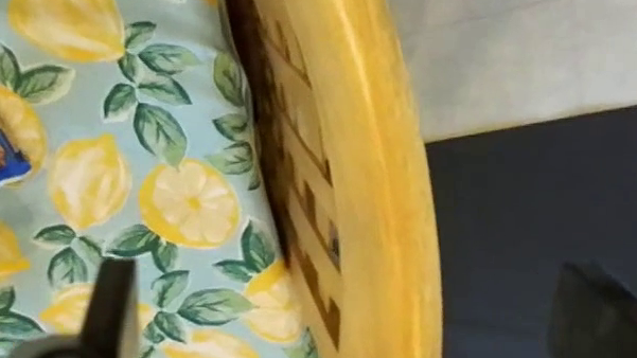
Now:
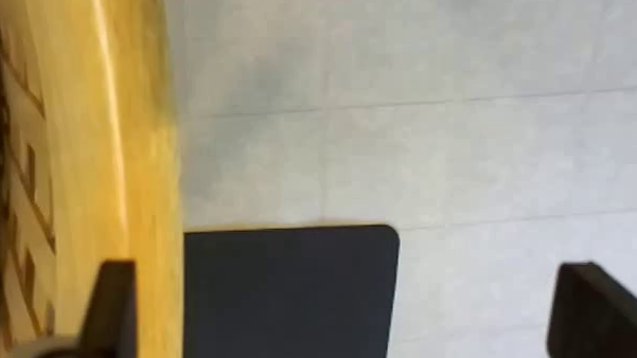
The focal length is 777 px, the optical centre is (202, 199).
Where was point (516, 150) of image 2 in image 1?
out of view
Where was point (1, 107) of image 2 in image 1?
[264, 69]
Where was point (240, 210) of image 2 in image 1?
[490, 111]
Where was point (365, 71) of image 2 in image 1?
out of view
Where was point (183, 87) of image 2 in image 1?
[417, 1]
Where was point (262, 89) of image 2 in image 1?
out of view
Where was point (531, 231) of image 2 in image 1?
out of view
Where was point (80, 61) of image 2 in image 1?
[335, 57]
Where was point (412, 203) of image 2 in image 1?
out of view
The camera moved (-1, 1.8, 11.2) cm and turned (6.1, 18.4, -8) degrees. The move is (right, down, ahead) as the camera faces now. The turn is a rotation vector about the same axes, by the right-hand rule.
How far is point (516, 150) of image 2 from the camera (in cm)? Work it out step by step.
In image 1: out of view, so can't triangulate
Depth: about 131.5 cm
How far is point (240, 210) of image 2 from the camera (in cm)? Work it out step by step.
In image 1: (490, 111)
Lens distortion: small
Without the rotation = (490, 111) rotated by (-6.1, -18.4, 8) degrees = (231, 219)
Parallax in x = 231 - 240 = -9 px, too small to triangulate
Depth: about 130.3 cm
